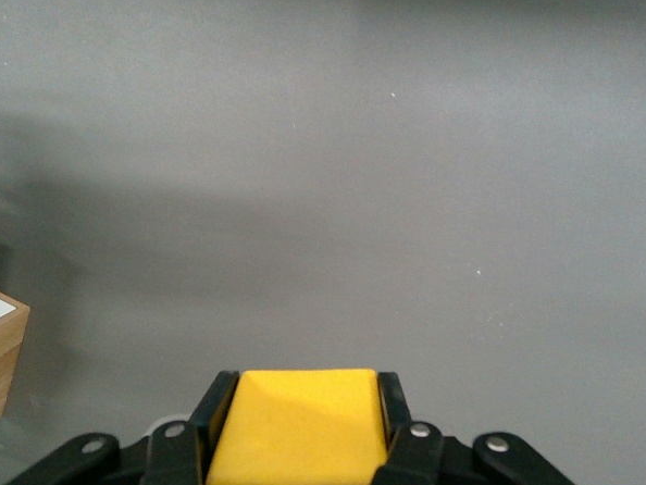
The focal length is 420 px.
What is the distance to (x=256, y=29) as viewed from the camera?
1.663ft

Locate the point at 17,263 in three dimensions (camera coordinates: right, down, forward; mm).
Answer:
(-480, 34, 660)

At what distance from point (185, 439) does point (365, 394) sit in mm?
57

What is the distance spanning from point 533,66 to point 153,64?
459mm

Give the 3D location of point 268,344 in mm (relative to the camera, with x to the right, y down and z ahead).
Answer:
(-84, 157, 645)

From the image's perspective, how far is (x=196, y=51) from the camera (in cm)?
52.4

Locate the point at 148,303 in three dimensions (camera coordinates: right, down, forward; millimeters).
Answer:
(-270, 95, 650)

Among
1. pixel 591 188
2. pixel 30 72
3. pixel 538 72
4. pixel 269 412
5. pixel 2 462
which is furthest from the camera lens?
pixel 2 462

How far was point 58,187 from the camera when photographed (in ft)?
1.997

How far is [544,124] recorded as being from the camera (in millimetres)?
497

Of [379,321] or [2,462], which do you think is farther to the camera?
[2,462]

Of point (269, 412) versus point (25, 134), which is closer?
point (269, 412)

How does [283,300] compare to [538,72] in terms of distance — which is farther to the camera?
[283,300]

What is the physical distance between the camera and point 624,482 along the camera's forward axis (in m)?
0.637

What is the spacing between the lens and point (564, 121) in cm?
49.2

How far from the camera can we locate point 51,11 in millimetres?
533

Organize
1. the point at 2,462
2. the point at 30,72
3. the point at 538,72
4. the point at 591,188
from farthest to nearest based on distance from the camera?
the point at 2,462 > the point at 30,72 > the point at 591,188 > the point at 538,72

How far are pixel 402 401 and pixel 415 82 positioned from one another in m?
0.449

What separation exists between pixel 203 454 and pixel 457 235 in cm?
48.6

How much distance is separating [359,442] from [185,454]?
0.047 m

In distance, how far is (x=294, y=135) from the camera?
54.0cm

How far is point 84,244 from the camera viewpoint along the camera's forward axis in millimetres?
632

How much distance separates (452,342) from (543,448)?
23.7 cm
